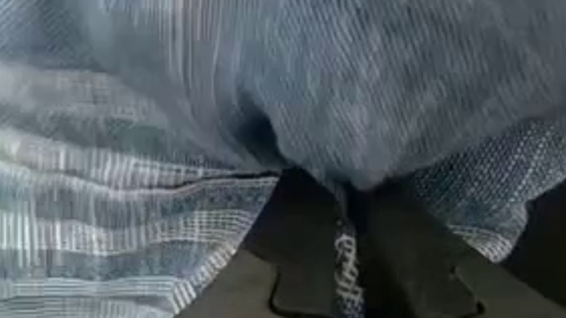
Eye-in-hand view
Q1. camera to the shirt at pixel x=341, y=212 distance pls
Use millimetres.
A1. 87 mm.

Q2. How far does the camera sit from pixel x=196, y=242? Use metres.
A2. 0.116 m.

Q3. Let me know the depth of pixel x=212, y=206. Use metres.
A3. 0.114 m.

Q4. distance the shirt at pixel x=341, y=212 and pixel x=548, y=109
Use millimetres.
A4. 41 mm.

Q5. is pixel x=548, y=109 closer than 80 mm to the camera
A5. No.

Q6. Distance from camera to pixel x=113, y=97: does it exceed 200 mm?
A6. No.

